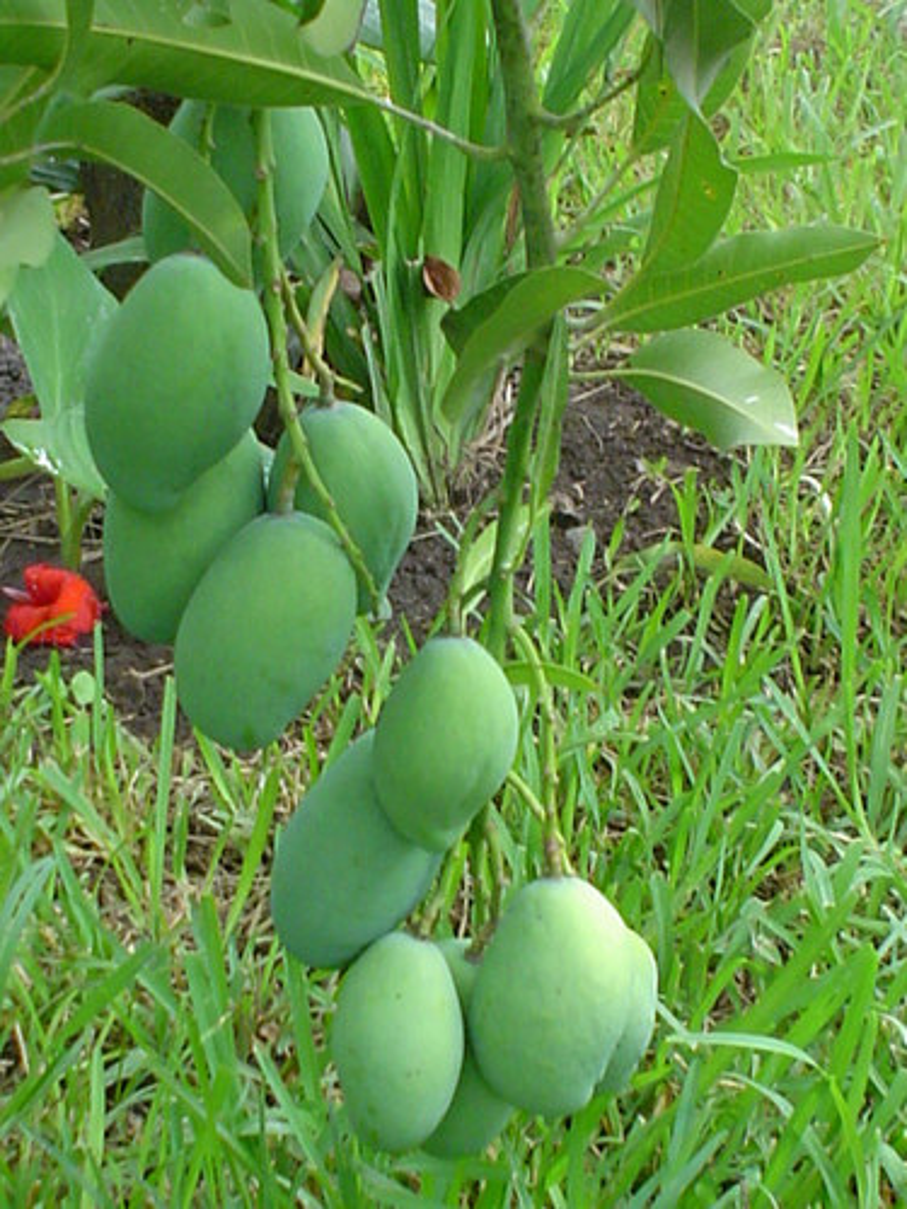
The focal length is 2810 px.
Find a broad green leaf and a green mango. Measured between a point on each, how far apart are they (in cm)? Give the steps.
Broad green leaf: at (736, 276), depth ≈ 129.1 cm
Green mango: at (175, 380), depth ≈ 121.6 cm
Difference across the image ≈ 25.6 cm
Depth difference = 129.1 − 121.6 = 7.5 cm
Total distance = √(difference across the image² + depth difference²) = √(25.6² + 7.5²) = 26.7 cm
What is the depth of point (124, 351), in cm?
122.8
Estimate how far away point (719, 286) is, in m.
1.296
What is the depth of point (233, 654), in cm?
123.8
